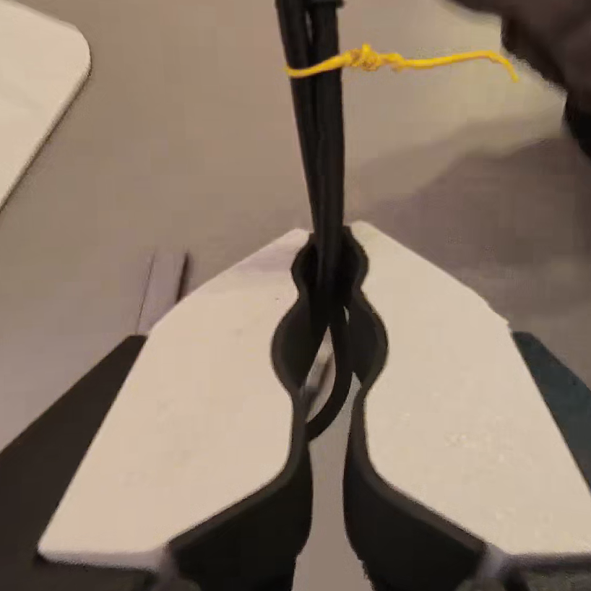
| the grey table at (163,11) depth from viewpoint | 431 millimeters. |
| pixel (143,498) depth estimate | 70 millimeters. |
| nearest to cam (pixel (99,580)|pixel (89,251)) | Pixel (99,580). |
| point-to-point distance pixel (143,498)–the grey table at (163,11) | 437 millimeters. |
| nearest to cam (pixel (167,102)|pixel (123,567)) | Pixel (123,567). |
